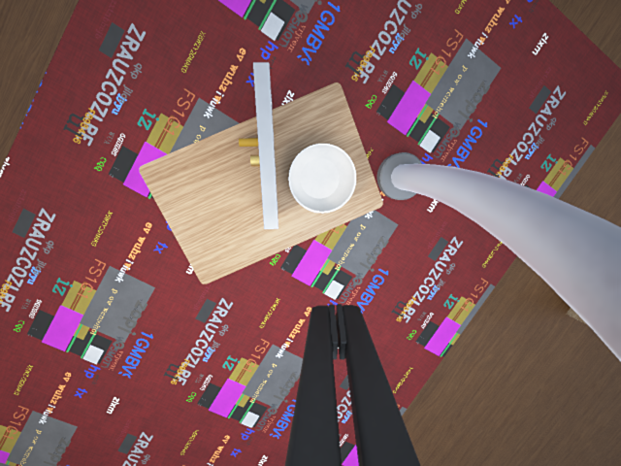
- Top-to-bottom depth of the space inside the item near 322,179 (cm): 3.9 centimeters
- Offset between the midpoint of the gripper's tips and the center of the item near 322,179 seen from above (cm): 7.3 centimeters
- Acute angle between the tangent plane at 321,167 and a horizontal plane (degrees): 0 degrees
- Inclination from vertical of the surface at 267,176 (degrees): 90 degrees
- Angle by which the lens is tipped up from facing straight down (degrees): 13 degrees
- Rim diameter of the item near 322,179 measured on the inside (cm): 11.5 centimeters
